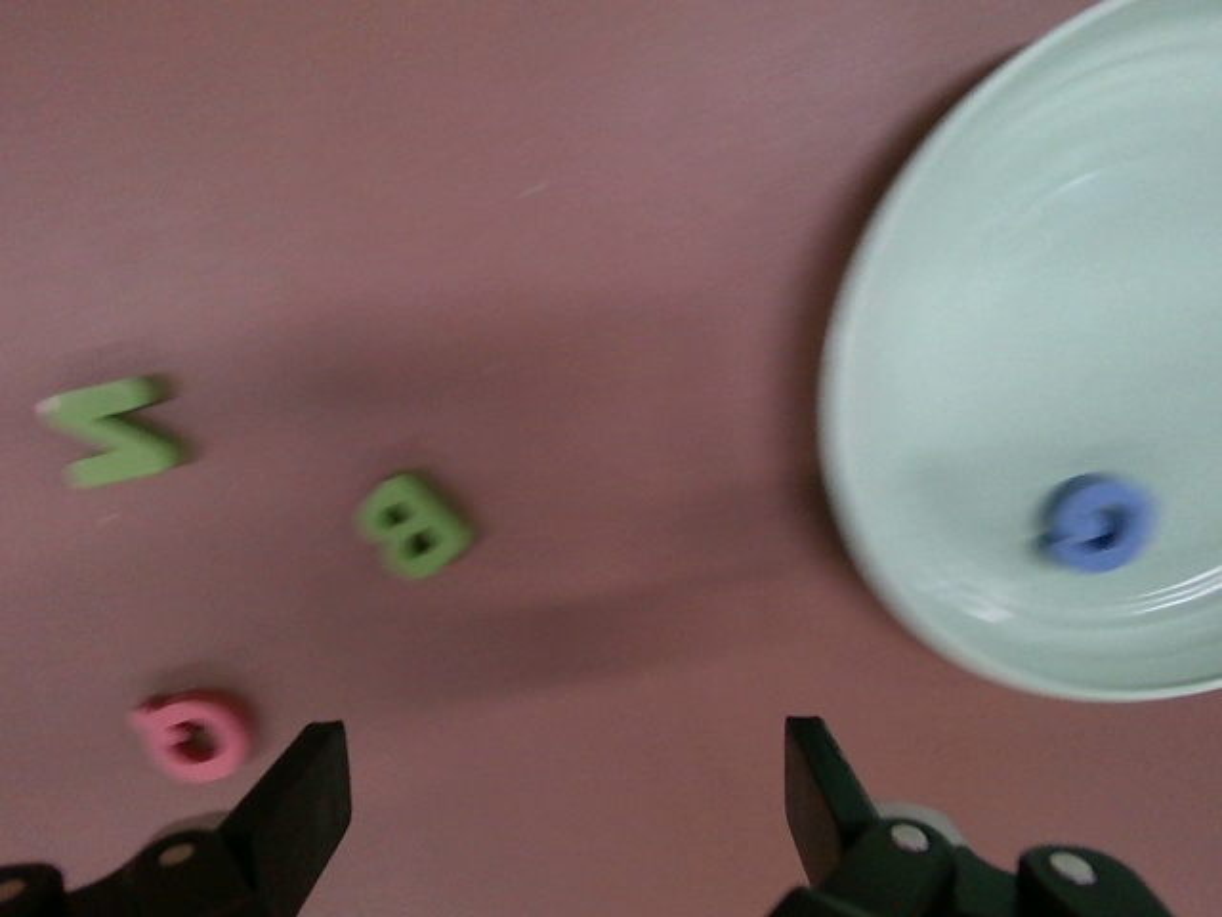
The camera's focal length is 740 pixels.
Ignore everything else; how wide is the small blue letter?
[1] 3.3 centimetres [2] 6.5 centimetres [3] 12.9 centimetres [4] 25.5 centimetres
1
